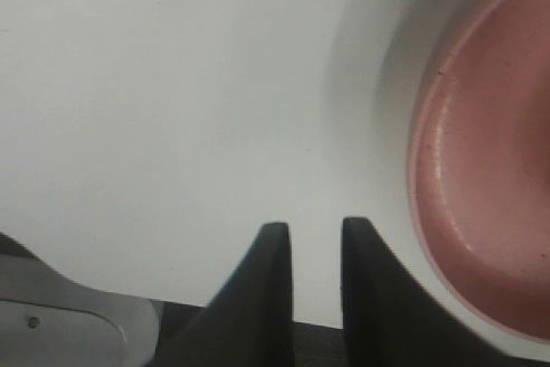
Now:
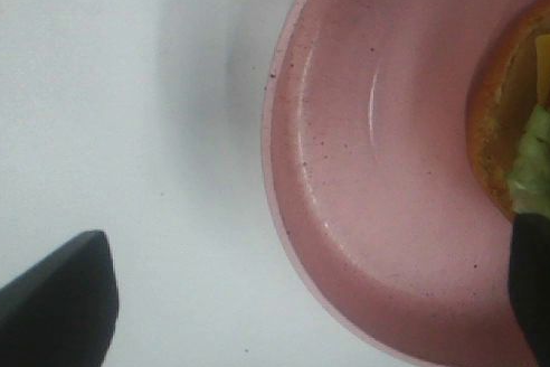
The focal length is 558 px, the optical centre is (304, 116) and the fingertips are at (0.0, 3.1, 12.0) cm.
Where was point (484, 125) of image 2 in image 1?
out of view
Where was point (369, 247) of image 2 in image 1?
[468, 221]
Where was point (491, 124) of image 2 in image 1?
out of view
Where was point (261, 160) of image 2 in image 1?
[407, 137]
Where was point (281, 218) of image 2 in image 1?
[414, 186]
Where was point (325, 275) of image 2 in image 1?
[433, 235]
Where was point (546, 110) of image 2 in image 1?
out of view
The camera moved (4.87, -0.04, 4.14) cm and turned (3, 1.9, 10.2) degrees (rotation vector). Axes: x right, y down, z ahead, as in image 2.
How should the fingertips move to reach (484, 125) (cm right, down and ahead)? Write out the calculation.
Same point in image 1: out of view, so can't triangulate
Depth: about 20.0 cm
Right of the camera = (x - centre x) * depth / focal length = (484 - 304) * 20.0 / 558 = 6.5 cm
Down from the camera = (y - centre y) * depth / focal length = (125 - 116) * 20.0 / 558 = 0.3 cm
Offset = (right, down, depth) - fingertips = (6.5, 0.3, 20.0) - (0.0, 3.1, 12.0) = (6.5, -2.8, 8.0) cm
If I closed now, would that point be between the fingertips? no
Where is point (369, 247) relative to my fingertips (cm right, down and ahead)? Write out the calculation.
Same point in image 1: (468, 221)
Lens distortion: small
With the camera's turn undone = (468, 221) rotated by (-3, -1.9, -10.2) degrees = (468, 221)
Parallax in x = 468 - 369 = 99 px
Pixels from centre = 468 - 304 = 164 px
Depth = (focal length * move right - pixels from centre * move ahead) / parallax = (558 * 4.87 - 164 * 4.14) / 99 = (2717.46 - 678.96) / 99 = 2038.5 / 99 = 20.6 cm
Right of the camera = (x - centre x) * depth / focal length = (369 - 304) * 20.6 / 558 = 2.4 cm
Down from the camera = (y - centre y) * depth / focal length = (247 - 116) * 20.6 / 558 = 4.8 cm
Offset = (right, down, depth) - fingertips = (2.4, 4.8, 20.6) - (0.0, 3.1, 12.0) = (2.4, 1.7, 8.6) cm
If I closed now, would that point be between the fingertips? no
